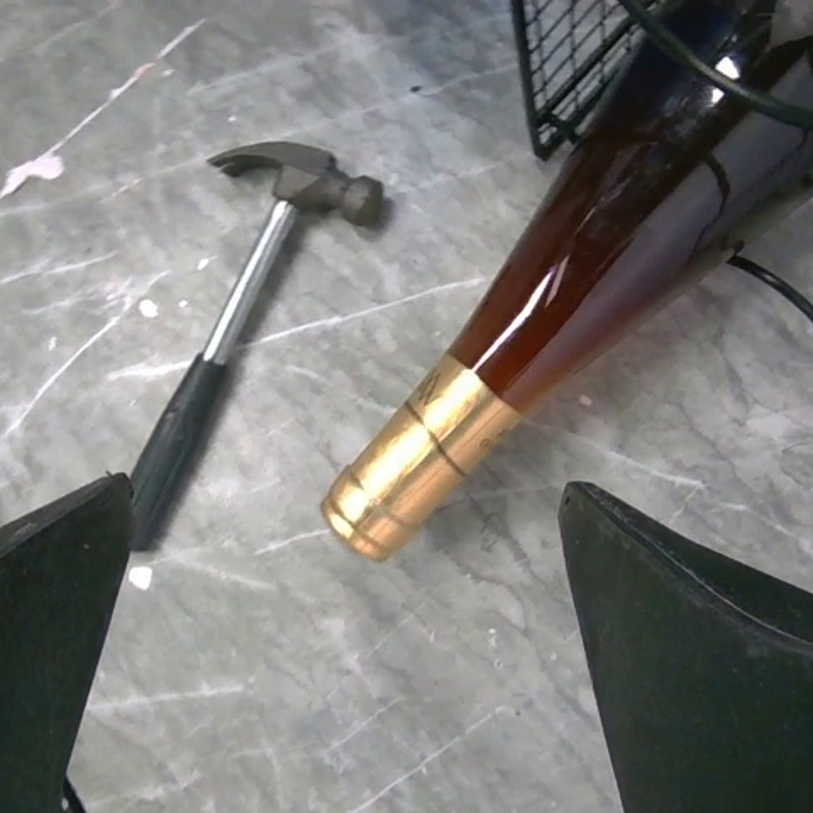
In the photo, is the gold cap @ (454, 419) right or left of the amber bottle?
left

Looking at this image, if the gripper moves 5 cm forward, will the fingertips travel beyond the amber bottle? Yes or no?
no

